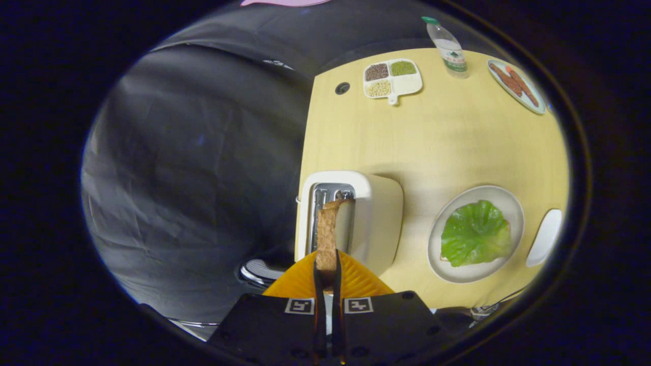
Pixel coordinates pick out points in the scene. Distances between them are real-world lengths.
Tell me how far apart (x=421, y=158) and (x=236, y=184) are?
0.622 m

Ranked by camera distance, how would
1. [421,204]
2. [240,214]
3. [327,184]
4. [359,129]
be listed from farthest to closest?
[240,214] → [359,129] → [421,204] → [327,184]

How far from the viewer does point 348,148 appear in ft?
1.426

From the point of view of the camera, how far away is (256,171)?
0.618 metres

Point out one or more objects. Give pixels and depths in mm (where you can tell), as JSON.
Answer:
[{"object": "white oval tray", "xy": [544, 238]}, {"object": "green lettuce leaf", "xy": [475, 234]}, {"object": "plastic bottle", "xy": [449, 47]}, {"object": "round pale plate", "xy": [501, 196]}, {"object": "wooden table", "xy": [433, 136], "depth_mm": 284}, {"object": "white toaster", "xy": [379, 212], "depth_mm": 214}]

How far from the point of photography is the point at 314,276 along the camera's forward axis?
9.7cm

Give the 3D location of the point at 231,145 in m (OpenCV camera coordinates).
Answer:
(-0.371, -0.191, 0.531)

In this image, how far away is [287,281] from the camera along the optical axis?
0.089m

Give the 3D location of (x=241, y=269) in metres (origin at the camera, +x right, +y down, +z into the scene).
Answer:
(-0.381, 0.395, 0.573)

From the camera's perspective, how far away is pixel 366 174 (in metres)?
0.212

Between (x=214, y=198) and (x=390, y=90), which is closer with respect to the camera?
(x=390, y=90)

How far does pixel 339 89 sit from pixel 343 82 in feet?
0.117

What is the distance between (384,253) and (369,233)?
0.099 metres

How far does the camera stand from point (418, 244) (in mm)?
299

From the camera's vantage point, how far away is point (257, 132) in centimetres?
57.7

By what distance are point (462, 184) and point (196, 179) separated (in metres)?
0.777

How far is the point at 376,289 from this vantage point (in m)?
0.080

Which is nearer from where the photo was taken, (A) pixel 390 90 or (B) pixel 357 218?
(B) pixel 357 218
